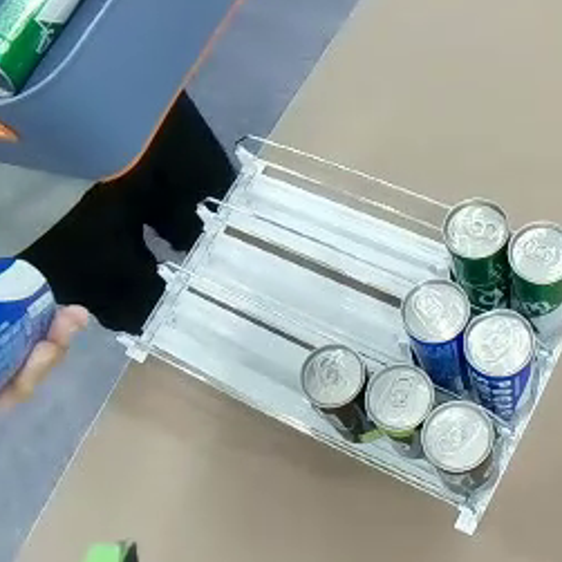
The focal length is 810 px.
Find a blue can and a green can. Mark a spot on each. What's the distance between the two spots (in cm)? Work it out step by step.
Blue can: at (498, 339), depth ≈ 57.1 cm
Green can: at (10, 48), depth ≈ 53.5 cm
Difference in the image plane ≈ 41.5 cm
Depth difference = 57.1 − 53.5 = 3.6 cm
Distance = √(difference in the image plane² + depth difference²) = √(41.5² + 3.6²) = 41.7 cm
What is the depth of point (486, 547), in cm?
65.0
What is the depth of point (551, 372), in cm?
69.8
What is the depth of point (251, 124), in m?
2.044
